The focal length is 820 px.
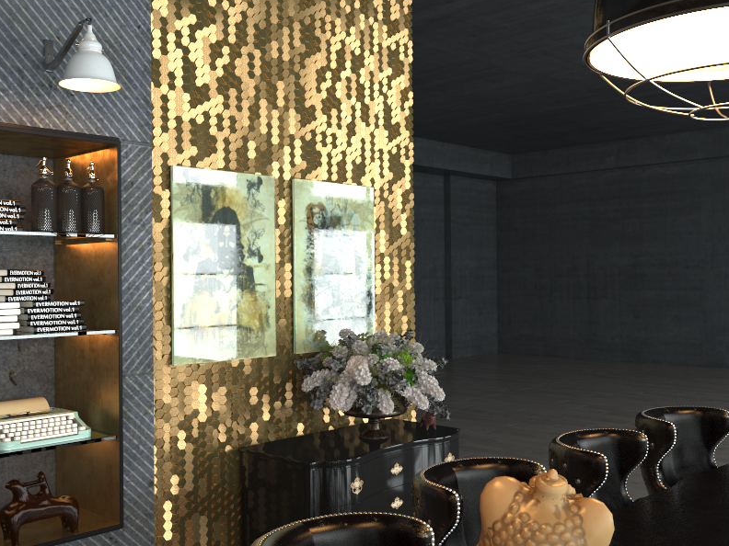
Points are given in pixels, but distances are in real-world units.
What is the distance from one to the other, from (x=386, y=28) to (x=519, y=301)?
12.7 m

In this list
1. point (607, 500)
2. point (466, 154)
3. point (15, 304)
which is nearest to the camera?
point (607, 500)

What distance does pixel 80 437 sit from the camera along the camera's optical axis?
3731 mm

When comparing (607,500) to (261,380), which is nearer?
(607,500)

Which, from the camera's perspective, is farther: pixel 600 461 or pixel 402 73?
pixel 402 73

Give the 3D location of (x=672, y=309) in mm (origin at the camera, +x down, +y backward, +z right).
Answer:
(685, -15347, 5804)

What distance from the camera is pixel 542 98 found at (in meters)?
12.1

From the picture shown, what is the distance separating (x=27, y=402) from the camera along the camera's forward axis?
13.0 feet

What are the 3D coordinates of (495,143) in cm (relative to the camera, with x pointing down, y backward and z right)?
(-256, -1615, 260)

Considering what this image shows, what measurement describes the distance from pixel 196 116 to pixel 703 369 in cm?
1245

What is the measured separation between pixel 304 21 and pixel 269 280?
1653 mm

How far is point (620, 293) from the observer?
1606 cm

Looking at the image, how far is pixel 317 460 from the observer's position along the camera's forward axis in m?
4.29

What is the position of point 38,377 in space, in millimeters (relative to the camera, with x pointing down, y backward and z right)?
(535, -4191, -1671)

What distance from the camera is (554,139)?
15672 millimetres

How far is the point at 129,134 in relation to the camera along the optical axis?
3920 mm

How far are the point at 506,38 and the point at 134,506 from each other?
6.85m

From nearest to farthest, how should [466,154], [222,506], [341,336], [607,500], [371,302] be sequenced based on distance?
1. [607,500]
2. [222,506]
3. [341,336]
4. [371,302]
5. [466,154]

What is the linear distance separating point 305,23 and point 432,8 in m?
3.24

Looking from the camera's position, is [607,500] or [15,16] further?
[15,16]

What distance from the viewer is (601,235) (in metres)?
16.4

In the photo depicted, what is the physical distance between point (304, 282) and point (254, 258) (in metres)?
0.41

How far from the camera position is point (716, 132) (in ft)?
47.9
